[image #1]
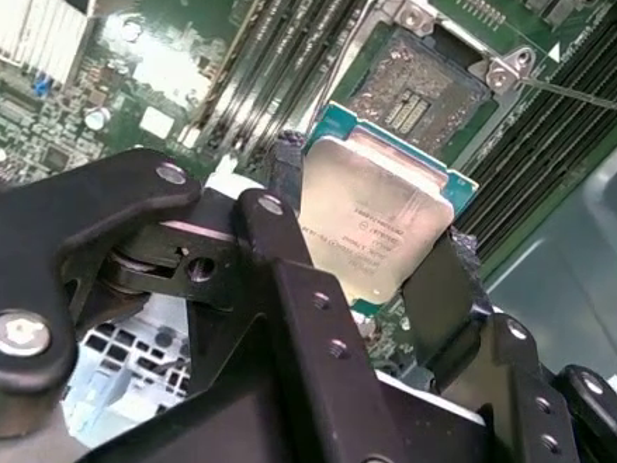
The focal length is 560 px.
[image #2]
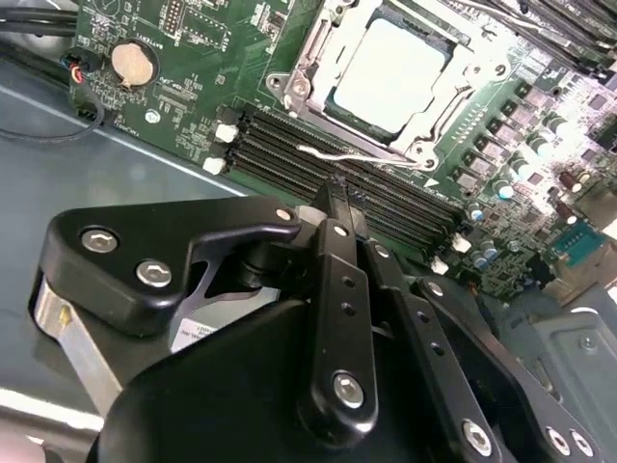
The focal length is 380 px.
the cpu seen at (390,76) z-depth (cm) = 17.1
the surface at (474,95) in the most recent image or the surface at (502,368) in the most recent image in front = surface at (502,368) in the most recent image
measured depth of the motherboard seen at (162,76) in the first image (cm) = 25.5
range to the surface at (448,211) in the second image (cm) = 21.7
